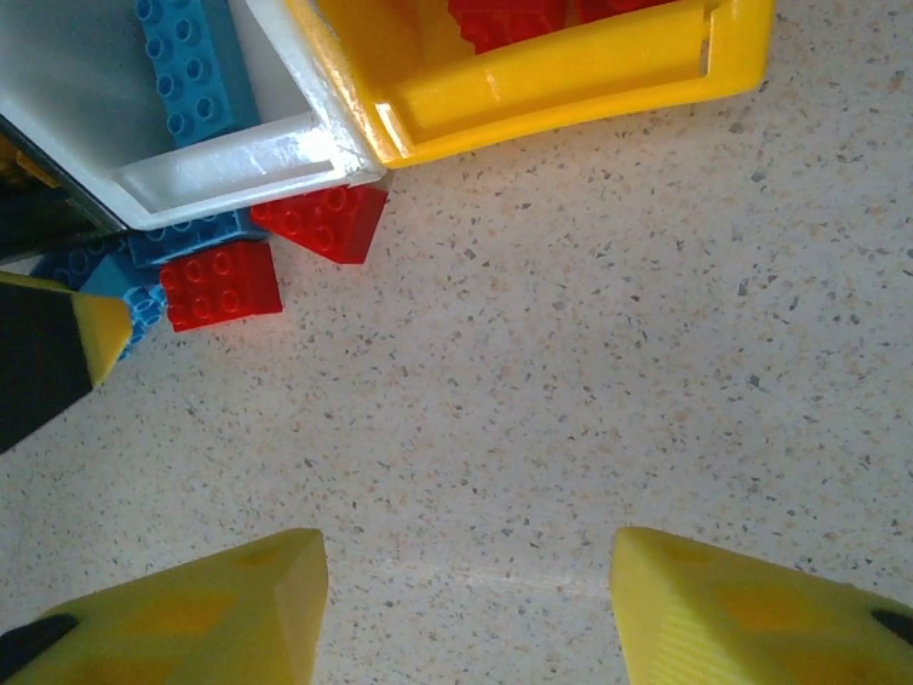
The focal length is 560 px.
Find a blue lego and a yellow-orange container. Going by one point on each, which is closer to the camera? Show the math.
Blue lego: pixel (191, 42), depth ≈ 22.2 cm
Yellow-orange container: pixel (425, 99), depth ≈ 17.2 cm
Comparison: 17.2 < 22.2
Closer to the camera: yellow-orange container
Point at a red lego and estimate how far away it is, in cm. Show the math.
Location: (220, 284)
Edge pixels: (168, 294), (274, 273)
Span in pixels = √((274 − 168)² + (294 − 273)²) = 108 px
True span ≈ 5.0 cm
Depth = focal length × true span / span in pixels = 560 × 5.0 / 108 = 25.9 cm
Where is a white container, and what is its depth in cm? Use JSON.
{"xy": [77, 79], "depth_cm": 20.9}
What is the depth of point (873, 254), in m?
0.173
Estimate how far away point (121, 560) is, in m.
0.316
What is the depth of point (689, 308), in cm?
19.4
